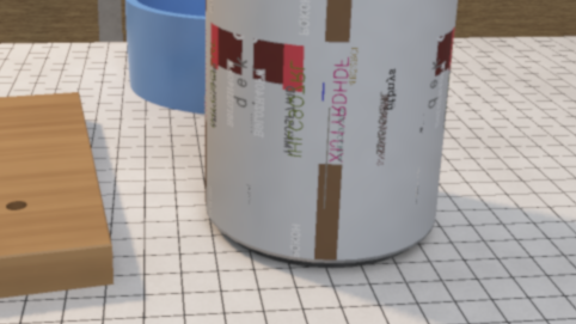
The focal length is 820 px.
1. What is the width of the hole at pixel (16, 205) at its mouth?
about 6 mm
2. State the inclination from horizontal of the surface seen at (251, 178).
about 90 degrees
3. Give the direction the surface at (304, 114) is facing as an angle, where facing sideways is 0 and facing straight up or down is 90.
about 0 degrees
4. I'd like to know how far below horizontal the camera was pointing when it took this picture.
about 24 degrees
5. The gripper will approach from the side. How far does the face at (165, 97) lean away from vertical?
about 3 degrees
